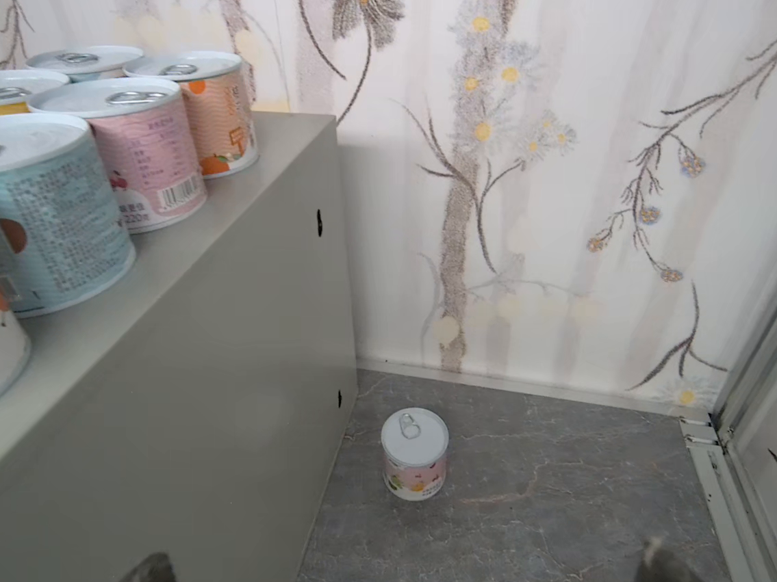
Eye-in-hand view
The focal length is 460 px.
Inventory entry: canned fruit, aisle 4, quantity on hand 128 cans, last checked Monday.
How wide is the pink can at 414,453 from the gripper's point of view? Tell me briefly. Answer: 68 mm, roughly.
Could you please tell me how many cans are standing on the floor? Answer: There is one can standing on the floor.
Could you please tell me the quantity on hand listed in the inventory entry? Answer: The quantity on hand is 128 cans.
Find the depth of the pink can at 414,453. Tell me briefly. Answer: Estimated at 503 mm.
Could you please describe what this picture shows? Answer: Several colourful food cans stand on a grey cabinet at the left, while another can sits on a grey marbled floor in front of a wall decorated with flowers and branches.
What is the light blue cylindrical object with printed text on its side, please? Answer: It is a can with a light blue label.
